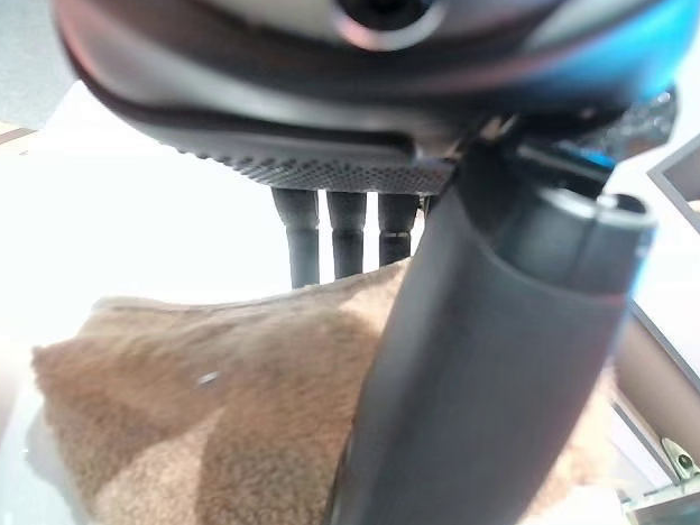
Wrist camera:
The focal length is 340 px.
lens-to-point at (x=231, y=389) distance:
10.6 cm
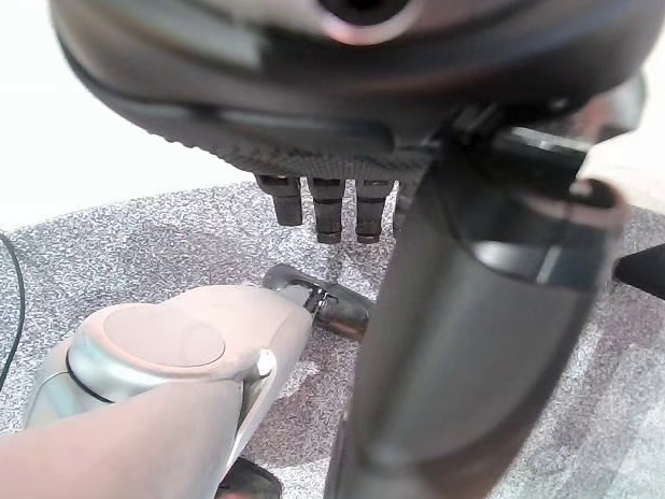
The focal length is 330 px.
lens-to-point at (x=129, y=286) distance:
47.6 cm
